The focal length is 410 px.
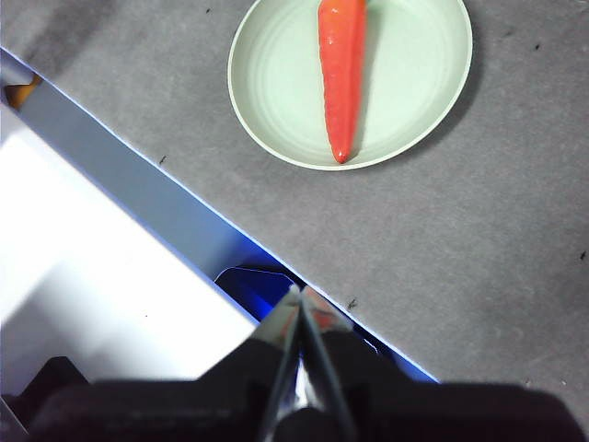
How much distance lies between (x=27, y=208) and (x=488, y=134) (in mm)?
430

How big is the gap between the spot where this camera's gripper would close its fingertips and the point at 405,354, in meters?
0.195

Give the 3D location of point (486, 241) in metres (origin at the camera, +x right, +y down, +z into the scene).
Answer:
(0.134, 0.016, 0.302)

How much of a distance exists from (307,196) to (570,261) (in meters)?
0.194

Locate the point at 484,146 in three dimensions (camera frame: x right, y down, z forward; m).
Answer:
(0.139, -0.056, 0.318)

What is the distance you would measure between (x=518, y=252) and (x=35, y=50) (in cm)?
52.0

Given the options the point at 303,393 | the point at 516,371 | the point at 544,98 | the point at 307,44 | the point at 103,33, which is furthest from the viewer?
the point at 103,33

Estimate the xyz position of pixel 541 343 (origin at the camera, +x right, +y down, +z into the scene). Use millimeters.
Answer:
(161, 83, 279)

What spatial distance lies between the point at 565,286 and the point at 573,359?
47 mm

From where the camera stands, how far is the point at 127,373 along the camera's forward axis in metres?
0.351

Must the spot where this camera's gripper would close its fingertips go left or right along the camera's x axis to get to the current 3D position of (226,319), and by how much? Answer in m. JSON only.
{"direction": "left", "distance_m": 0.061}

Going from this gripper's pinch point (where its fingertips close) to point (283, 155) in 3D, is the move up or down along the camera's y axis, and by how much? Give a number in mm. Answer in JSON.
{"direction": "up", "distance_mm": 79}

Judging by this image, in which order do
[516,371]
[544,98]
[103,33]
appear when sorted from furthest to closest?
[103,33]
[544,98]
[516,371]

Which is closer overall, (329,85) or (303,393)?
(303,393)

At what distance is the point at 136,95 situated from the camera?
0.410 meters

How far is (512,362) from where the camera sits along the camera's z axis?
0.923 feet

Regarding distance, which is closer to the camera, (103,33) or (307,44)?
(307,44)

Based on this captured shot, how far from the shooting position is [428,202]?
1.048 ft

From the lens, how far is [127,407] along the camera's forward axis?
53mm

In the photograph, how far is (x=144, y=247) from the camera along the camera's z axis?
1.217 ft

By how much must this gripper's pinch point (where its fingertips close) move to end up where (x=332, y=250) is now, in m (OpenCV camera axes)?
(0.025, -0.001, 0.195)

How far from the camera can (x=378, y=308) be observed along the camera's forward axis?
0.310 m

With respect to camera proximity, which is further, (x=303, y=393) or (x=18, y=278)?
(x=18, y=278)

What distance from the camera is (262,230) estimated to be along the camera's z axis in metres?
0.347

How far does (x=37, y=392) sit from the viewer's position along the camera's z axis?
0.363m

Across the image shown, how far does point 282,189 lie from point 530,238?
0.628 ft

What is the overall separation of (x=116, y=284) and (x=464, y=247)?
0.293 m
